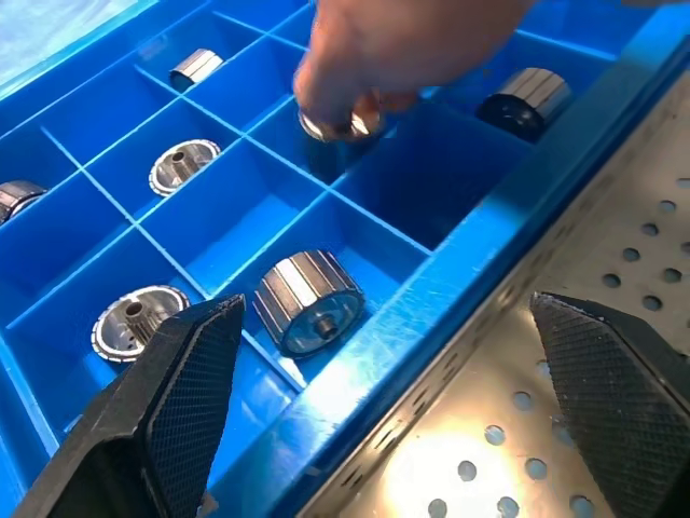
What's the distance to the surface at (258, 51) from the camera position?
Its depth is about 8.4 in.
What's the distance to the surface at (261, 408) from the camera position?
Its depth is about 6.0 in.
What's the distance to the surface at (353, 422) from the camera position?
Its depth is about 3.7 in.
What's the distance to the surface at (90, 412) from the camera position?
Its depth is about 2.4 in.
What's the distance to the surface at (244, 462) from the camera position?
Its depth is about 3.6 in.
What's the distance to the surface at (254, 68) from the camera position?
Its depth is about 8.6 in.
